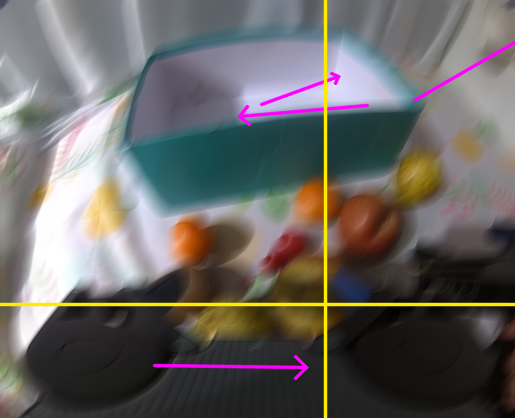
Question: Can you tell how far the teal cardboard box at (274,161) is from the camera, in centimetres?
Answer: 21.6

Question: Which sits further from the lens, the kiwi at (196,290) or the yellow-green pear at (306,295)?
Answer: kiwi

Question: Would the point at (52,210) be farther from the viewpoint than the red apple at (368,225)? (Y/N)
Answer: Y

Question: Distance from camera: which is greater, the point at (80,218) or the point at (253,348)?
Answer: point at (80,218)

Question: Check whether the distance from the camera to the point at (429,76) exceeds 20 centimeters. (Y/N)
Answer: Y

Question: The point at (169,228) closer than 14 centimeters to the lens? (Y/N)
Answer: N

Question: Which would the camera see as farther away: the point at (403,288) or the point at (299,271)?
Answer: point at (403,288)

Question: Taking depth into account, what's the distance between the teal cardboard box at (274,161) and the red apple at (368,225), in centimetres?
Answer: 10.1

